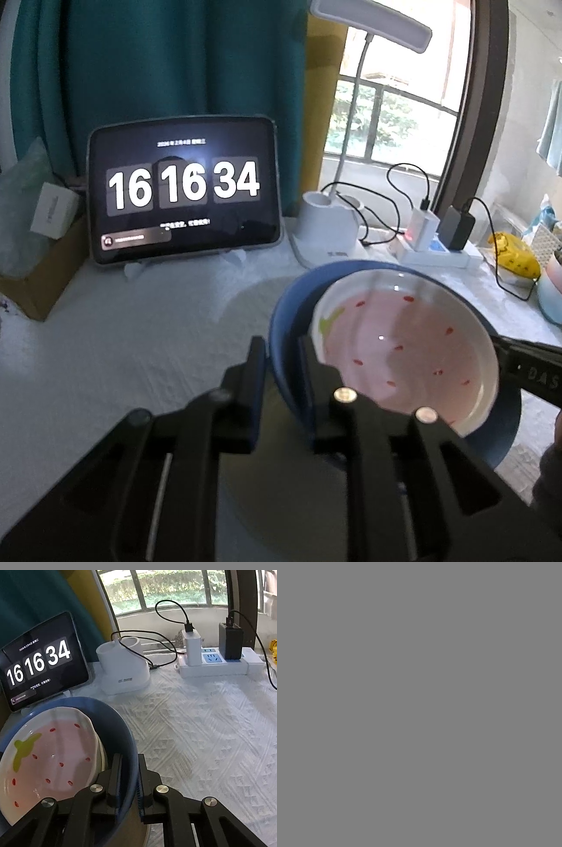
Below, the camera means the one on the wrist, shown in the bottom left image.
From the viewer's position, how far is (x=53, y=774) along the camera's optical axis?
0.136 m

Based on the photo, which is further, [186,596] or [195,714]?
[186,596]

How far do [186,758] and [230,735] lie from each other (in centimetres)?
7.4

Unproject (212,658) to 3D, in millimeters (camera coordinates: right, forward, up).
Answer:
(148, 278, 100)

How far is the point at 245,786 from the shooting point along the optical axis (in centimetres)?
14.2

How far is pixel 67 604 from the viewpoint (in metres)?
0.258

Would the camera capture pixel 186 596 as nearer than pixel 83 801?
No

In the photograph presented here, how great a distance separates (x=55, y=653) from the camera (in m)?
0.301

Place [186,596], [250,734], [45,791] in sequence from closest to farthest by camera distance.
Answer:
[45,791] < [250,734] < [186,596]

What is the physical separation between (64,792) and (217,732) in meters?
0.204

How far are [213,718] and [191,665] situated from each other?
0.361 ft

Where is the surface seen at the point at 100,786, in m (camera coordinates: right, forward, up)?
(-0.020, 0.076, -0.042)

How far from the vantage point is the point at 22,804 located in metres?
0.096

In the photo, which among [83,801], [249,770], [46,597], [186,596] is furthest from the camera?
[186,596]

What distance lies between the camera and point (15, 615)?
10.12 inches

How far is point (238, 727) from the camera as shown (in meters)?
0.198

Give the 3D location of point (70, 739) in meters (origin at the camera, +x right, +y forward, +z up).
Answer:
(-0.066, 0.142, -0.029)

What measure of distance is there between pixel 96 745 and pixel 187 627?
251mm

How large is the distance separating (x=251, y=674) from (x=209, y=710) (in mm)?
145

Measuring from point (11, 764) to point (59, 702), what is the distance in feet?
0.300

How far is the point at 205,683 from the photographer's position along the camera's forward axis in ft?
0.887

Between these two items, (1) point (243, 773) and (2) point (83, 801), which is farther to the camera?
(1) point (243, 773)

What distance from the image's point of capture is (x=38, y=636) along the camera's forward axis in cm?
28.4
